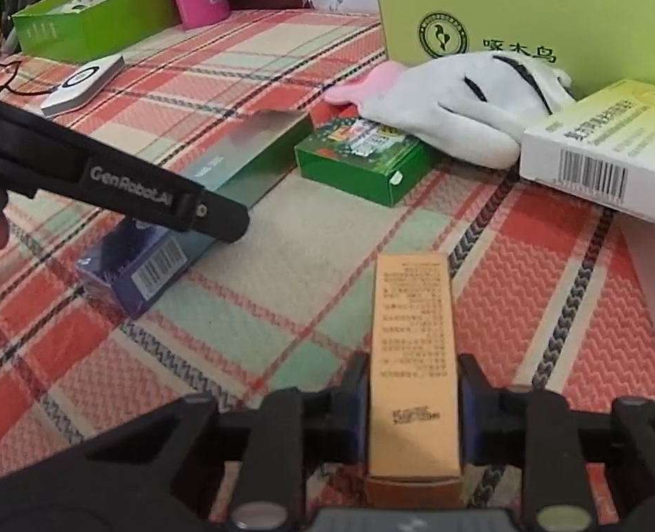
Along the viewing direction, how far away is the surface at (27, 308) in centimetres?
Answer:
23.7
Give me the depth of the surface at (232, 375). Give it in centimetres.
Answer:
18.6
Distance of the surface at (157, 255) from camera < 40 centimeters? Reply YES or NO.
Answer:
YES
So how far away from us is the surface at (149, 33) in this picture in centimetres?
Answer:
58.3
which is deeper the surface at (547, 96) or the surface at (346, 61)
Answer:
surface at (346, 61)
Report the depth value at the surface at (464, 285). Give it in centimetres.
Answer:
19.4
